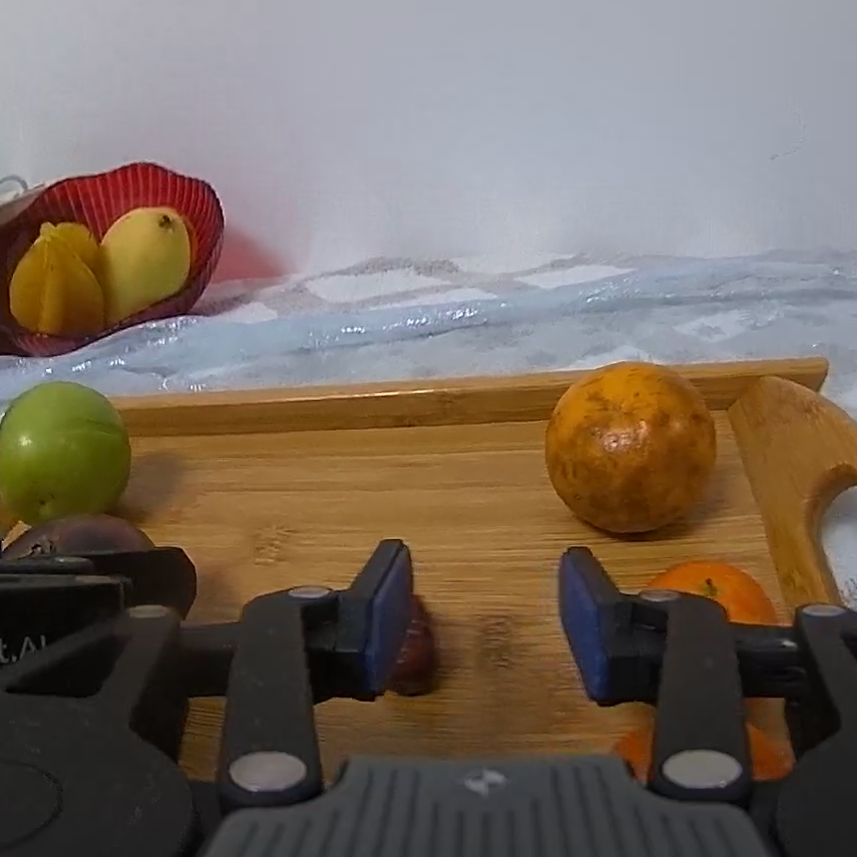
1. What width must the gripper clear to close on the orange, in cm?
about 5.2cm
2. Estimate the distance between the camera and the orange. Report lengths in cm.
about 20.9cm
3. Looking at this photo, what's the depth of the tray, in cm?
about 25.7cm
